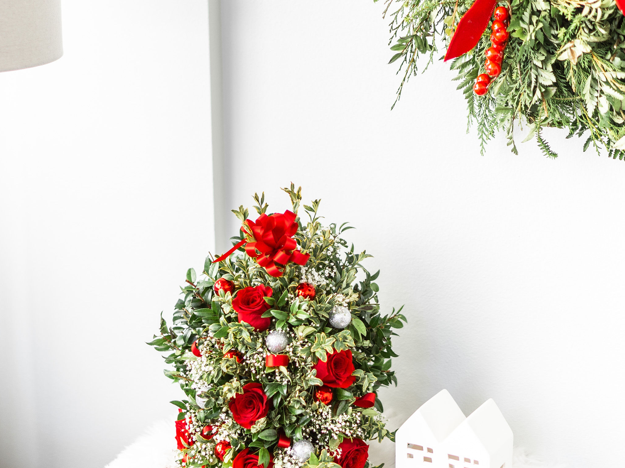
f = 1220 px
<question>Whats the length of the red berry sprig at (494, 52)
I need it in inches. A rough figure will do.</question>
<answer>I'd put the red berry sprig at (494, 52) at 4 in.</answer>
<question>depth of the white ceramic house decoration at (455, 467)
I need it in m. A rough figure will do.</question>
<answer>That's 1.37 m.</answer>
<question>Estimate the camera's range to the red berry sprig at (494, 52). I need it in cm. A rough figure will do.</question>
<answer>It's about 131 cm away.</answer>
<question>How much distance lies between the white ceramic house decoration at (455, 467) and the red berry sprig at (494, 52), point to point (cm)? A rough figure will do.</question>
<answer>Looks like 47 cm.</answer>
